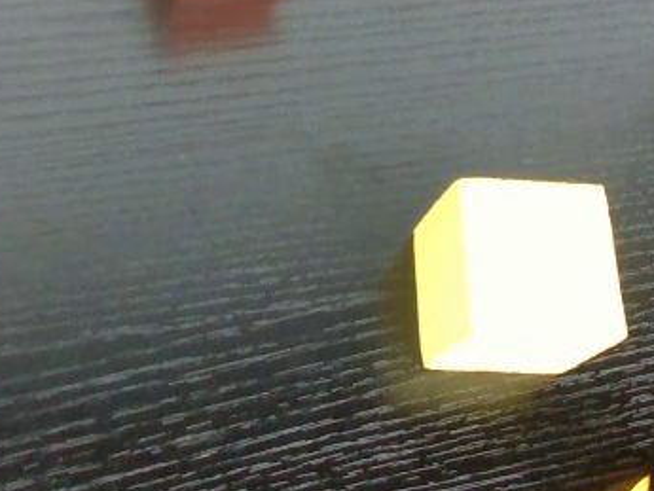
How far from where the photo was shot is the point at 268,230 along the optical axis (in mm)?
289

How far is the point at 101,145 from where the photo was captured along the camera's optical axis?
288 millimetres

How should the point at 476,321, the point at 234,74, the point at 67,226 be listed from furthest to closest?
the point at 234,74 > the point at 67,226 > the point at 476,321

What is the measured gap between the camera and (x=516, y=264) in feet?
0.851

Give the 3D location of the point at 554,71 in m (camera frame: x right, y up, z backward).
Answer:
(0.065, 0.050, -0.327)

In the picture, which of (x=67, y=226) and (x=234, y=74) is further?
(x=234, y=74)

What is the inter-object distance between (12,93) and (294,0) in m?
0.082

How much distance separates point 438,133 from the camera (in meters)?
0.311

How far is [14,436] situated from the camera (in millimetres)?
257

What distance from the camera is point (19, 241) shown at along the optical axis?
0.274 m

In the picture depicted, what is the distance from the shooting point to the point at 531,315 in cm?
25.6

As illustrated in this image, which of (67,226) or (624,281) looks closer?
(67,226)

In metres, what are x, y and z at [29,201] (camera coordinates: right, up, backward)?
(-0.073, 0.011, -0.278)

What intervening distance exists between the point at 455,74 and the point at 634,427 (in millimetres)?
105

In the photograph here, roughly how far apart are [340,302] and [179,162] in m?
0.055

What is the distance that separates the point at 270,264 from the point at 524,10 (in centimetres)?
11.3

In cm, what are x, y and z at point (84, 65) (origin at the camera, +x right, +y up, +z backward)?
(-6.3, 4.7, -29.6)

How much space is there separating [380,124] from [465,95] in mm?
27

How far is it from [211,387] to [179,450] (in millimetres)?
16

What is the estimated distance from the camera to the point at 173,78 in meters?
0.300

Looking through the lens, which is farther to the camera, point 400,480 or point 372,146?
point 372,146

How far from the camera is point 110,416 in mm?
263

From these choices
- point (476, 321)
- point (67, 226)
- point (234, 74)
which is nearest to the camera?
point (476, 321)
